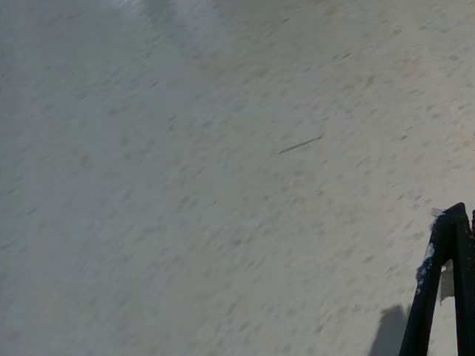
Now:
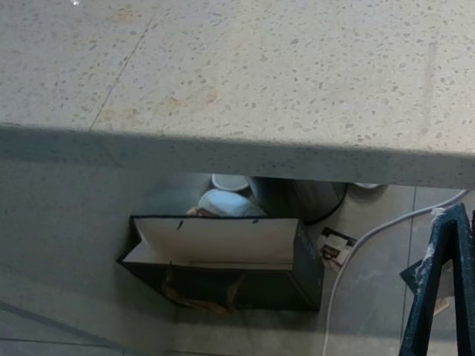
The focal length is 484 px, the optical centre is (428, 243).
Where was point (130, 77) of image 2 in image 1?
out of view
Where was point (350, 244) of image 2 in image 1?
out of view
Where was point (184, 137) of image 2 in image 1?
out of view
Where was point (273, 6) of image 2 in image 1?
out of view
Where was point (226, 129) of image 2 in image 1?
out of view
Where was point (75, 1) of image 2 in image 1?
out of view
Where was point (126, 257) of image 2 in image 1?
out of view
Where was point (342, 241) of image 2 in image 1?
out of view
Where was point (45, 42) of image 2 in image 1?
out of view
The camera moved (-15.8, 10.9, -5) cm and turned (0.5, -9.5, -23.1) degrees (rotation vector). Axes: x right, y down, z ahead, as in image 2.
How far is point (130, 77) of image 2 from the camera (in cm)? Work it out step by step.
Match in image 1: out of view, so can't triangulate
Depth by eye ~ 29.9 cm
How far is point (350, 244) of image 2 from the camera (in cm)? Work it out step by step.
Match in image 1: out of view, so can't triangulate
Depth by eye ~ 110.9 cm
